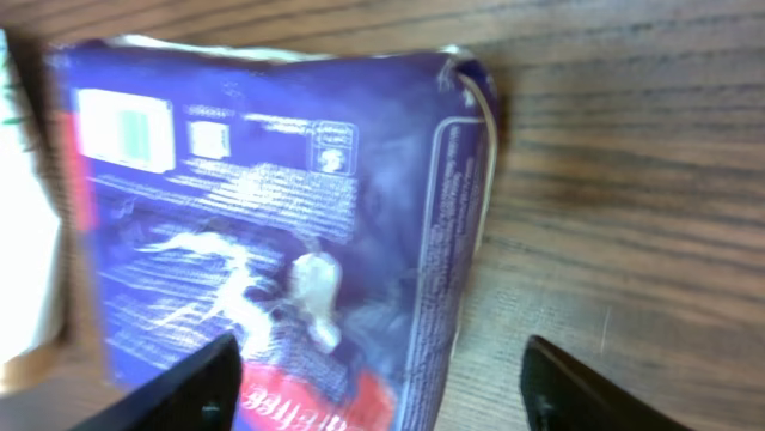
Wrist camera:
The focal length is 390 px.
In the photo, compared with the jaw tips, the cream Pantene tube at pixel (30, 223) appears higher.
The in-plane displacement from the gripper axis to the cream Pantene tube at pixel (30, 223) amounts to 19.8 centimetres to the left and 2.4 centimetres down.
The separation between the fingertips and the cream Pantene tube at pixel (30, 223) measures 23.4 centimetres.
